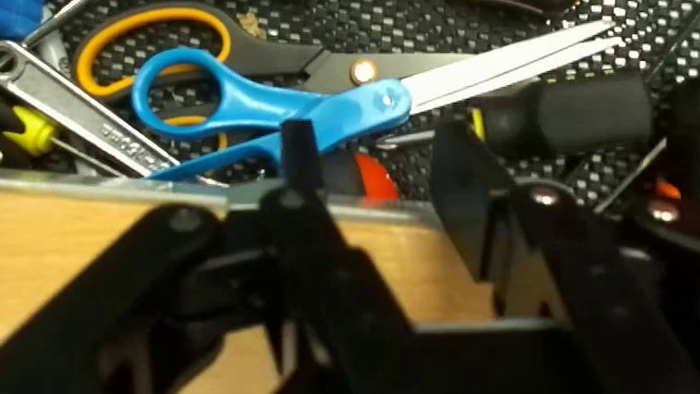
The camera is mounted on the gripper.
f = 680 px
How far is the screwdriver at pixel (x=577, y=115) from where the picture was taken? Report lengths in cm. Format: JSON
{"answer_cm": 24.7}
ok so the spot at (x=594, y=42) and the spot at (x=638, y=361), which one is further away from the camera in this shot
Format: JSON
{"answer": "spot at (x=594, y=42)"}
Give me the depth of the spot at (x=106, y=71). Report lengths in cm. Format: JSON
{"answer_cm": 27.4}
Guess how far the spot at (x=226, y=46) is from the lens. Report lengths in cm. Format: JSON
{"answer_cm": 26.4}
